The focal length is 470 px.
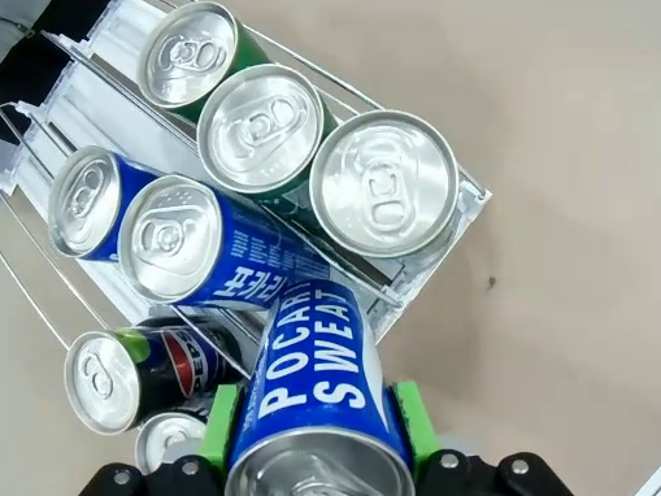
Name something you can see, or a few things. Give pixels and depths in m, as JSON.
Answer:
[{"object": "blue-and-white can", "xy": [314, 366], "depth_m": 0.129}]

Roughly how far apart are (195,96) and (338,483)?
156 millimetres

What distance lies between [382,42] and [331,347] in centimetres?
24.7

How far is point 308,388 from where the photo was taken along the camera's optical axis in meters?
0.119

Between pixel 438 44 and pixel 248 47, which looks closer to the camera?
pixel 248 47

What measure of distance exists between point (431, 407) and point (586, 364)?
0.106 metres

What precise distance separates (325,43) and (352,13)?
0.104ft

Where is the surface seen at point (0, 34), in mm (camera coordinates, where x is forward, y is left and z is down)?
(374, 351, -233)

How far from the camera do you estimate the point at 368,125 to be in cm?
16.3

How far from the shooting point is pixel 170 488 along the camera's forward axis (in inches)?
3.85

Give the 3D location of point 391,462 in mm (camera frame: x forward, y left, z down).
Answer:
(104, -15, 51)

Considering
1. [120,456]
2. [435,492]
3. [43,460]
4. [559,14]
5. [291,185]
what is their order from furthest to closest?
[43,460] > [120,456] > [559,14] > [291,185] > [435,492]

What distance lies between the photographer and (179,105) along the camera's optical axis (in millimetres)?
185

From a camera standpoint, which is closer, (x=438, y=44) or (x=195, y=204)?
(x=195, y=204)

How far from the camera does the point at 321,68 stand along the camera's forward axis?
320mm

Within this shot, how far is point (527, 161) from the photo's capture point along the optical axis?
282mm

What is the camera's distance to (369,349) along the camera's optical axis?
0.153 m

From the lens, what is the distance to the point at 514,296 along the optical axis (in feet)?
0.916
